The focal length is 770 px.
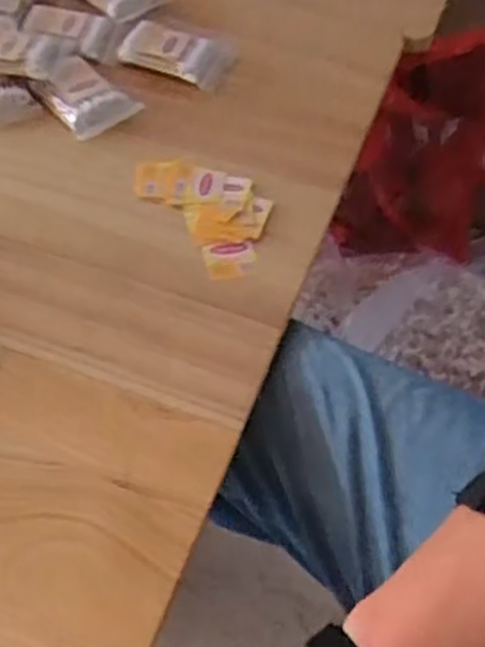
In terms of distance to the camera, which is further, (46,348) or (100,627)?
(46,348)

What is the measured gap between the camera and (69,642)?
39.9 cm

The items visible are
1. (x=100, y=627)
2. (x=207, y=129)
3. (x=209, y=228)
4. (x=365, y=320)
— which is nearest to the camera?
(x=100, y=627)

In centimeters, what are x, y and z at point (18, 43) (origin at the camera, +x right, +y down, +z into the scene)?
(-19.0, -23.2, 67.8)

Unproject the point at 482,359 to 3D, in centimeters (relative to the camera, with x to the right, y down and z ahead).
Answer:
(31.3, 5.3, 106.5)

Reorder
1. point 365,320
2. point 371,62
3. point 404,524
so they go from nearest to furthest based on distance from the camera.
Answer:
point 404,524 → point 371,62 → point 365,320

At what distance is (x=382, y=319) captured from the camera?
3.568 ft

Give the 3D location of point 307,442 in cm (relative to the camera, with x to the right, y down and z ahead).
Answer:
(4.2, 8.0, 51.2)

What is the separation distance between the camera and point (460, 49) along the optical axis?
1147mm

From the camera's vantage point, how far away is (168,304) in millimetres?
564

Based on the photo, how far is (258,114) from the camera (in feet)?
2.31

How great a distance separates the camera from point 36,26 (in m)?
0.72

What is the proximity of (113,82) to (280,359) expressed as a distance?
30.5 centimetres

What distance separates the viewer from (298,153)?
0.69m

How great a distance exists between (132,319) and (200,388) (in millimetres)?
77

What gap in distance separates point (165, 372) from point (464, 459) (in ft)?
0.65

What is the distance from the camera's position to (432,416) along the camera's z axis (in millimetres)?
509

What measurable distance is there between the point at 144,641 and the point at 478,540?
18.6 cm

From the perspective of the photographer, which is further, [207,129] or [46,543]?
[207,129]

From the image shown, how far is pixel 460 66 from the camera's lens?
1164mm

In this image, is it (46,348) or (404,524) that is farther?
(46,348)

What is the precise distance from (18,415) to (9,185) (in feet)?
0.70

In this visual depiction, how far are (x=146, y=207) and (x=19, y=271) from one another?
4.54 inches
